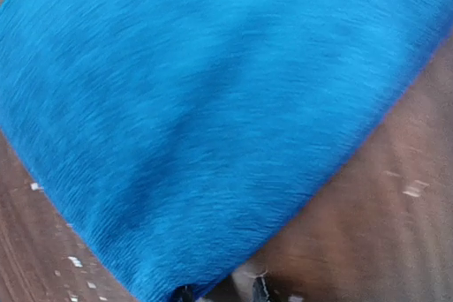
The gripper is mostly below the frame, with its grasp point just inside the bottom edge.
Relative to the camera, the blue towel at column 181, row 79 sits at a depth of 0.091 metres.
The TCP must translate sideways to align with the blue towel, by 0.013 metres left.
